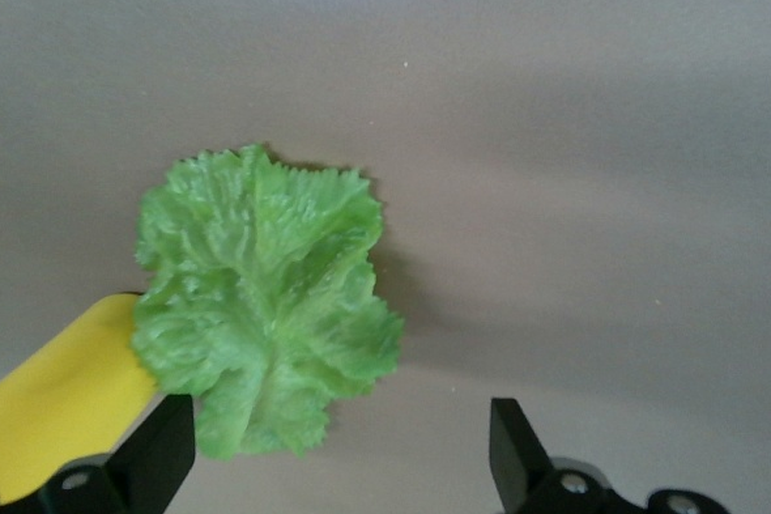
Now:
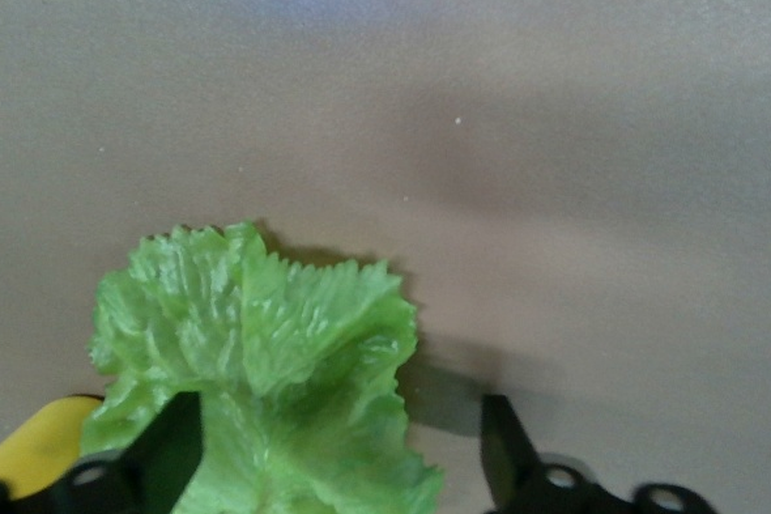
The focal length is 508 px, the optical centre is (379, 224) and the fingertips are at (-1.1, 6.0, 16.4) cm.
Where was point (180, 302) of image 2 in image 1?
[207, 207]
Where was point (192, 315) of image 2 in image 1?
[216, 217]
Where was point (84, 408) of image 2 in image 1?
[131, 298]
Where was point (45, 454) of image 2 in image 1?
[107, 325]
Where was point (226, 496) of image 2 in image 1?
[245, 353]
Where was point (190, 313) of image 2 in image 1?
[214, 215]
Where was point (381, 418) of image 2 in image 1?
[357, 280]
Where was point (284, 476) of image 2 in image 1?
[287, 342]
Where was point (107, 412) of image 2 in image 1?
[150, 298]
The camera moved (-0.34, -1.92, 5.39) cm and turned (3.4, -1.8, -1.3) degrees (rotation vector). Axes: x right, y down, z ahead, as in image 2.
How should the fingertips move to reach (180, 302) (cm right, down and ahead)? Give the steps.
In image 1: (207, 207)
Lens distortion: small
With the camera's turn undone = (207, 207) rotated by (-3.4, 1.8, 1.3) degrees = (225, 233)
Disparity in y = 233 - 302 = -69 px
Pixels from centre = 233 - 224 = 9 px
Depth = (focal length · move down - pixels from centre · move ahead) / disparity = (508 · (-1.92) - 9 · 5.39) / (-69) = (-975.36 - 48.51) / (-69) = -1023.87 / (-69) = 14.8 cm
Right of the camera = (x - centre x) · depth / focal length = (180 - 379) · 14.8 / 508 = -5.8 cm
Down from the camera = (y - centre y) · depth / focal length = (302 - 224) · 14.8 / 508 = 2.3 cm
Offset = (right, down, depth) - fingertips = (-5.8, 2.3, 14.8) - (-1.1, 6.0, 16.4) = (-4.7, -3.7, -1.6) cm
Is that point where the fingertips would close? no
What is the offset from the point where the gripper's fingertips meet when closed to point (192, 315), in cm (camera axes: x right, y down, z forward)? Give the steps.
In image 1: (216, 217)
Lens distortion: small
With the camera's turn undone = (216, 217) rotated by (-3.4, 1.8, 1.3) degrees = (233, 244)
Disparity in y = 244 - 315 = -71 px
Pixels from centre = 244 - 224 = 20 px
Depth = (focal length · move down - pixels from centre · move ahead) / disparity = (508 · (-1.92) - 20 · 5.39) / (-71) = (-975.36 - 107.8) / (-71) = -1083.16 / (-71) = 15.3 cm
Right of the camera = (x - centre x) · depth / focal length = (192 - 379) · 15.3 / 508 = -5.6 cm
Down from the camera = (y - centre y) · depth / focal length = (315 - 224) · 15.3 / 508 = 2.7 cm
Offset = (right, down, depth) - fingertips = (-5.6, 2.7, 15.3) - (-1.1, 6.0, 16.4) = (-4.5, -3.3, -1.1) cm
Is that point where the fingertips would close? no
